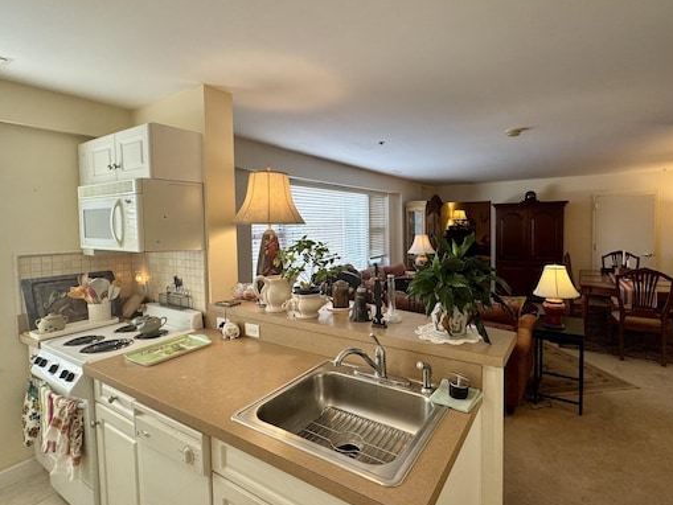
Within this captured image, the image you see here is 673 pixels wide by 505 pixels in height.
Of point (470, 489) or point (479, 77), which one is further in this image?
point (479, 77)

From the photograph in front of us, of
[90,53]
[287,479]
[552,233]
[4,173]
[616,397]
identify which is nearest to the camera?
[287,479]

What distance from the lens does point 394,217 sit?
6381 mm

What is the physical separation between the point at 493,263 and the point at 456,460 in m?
6.21

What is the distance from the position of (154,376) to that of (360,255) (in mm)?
3989

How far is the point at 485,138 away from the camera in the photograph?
3.25 metres

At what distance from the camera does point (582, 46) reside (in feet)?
4.93

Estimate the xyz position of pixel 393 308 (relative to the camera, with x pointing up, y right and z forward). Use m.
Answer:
(-0.30, 0.32, 1.78)

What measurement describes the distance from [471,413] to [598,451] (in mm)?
1784

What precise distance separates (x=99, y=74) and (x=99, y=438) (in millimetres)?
1970

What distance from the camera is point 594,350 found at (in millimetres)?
3743

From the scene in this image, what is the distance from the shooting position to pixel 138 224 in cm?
201

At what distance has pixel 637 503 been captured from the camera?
1.76 metres

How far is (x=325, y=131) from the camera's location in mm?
3108

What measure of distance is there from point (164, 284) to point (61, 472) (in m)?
1.15

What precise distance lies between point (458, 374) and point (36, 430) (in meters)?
2.37

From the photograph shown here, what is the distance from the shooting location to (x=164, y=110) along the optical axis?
2424 mm

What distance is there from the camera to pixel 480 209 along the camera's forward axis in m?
7.21

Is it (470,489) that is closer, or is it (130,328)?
(470,489)

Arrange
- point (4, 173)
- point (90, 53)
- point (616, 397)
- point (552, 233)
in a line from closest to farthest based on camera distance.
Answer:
point (90, 53) < point (4, 173) < point (616, 397) < point (552, 233)

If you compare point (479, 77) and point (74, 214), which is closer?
point (479, 77)

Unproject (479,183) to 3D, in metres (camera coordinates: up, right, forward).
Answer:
(1.51, 3.13, 6.92)

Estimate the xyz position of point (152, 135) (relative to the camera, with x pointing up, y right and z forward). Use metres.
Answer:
(0.67, -1.02, 1.99)
